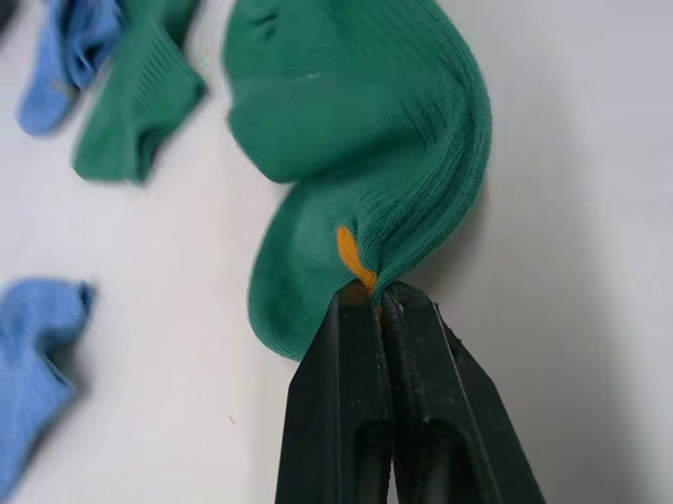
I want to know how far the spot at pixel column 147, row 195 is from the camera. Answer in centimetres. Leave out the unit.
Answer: 20.7
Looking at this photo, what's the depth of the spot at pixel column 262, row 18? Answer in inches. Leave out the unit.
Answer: 6.2
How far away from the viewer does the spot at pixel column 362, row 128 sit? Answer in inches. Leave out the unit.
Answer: 4.3
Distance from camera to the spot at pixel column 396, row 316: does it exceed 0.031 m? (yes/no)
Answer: Yes.
